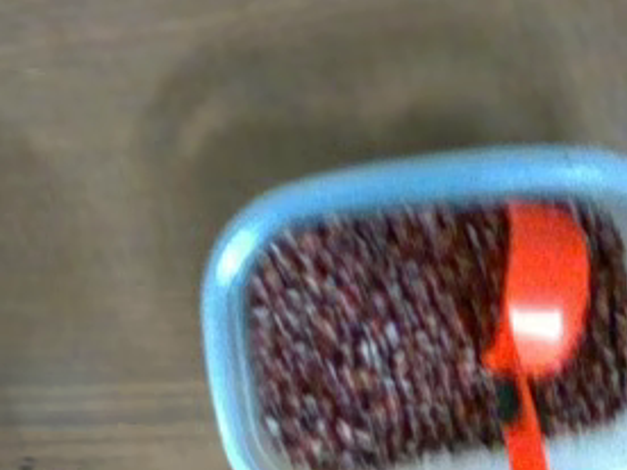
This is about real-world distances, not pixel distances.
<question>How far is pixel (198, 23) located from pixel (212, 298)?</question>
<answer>approximately 12.8cm</answer>
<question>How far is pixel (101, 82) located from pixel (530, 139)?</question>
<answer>approximately 17.9cm</answer>
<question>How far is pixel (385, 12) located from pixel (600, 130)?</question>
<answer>approximately 9.8cm</answer>
